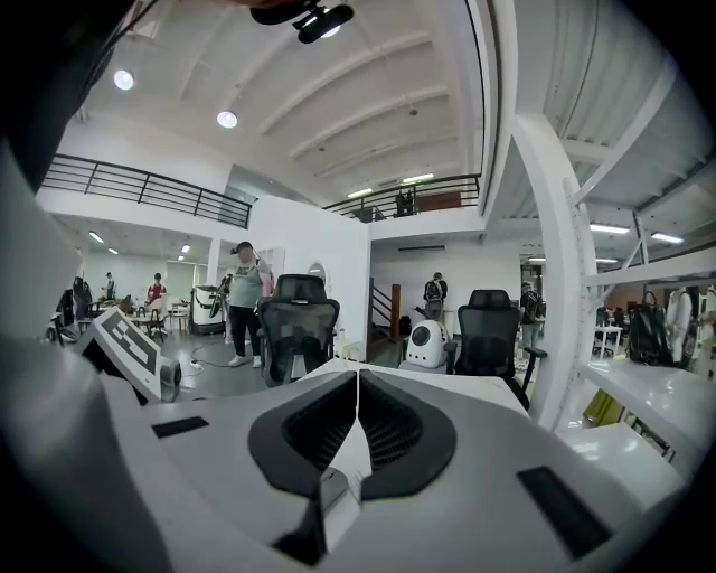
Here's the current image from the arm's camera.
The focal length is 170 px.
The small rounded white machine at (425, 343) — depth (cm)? approximately 128.5 centimetres
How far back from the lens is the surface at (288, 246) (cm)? approximately 308.5 centimetres
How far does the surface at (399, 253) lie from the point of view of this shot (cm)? approximately 451.3 centimetres
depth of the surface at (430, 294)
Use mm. approximately 3649 millimetres
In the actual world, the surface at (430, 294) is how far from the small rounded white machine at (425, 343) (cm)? approximately 260.7 centimetres
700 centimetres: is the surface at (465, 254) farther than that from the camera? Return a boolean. false
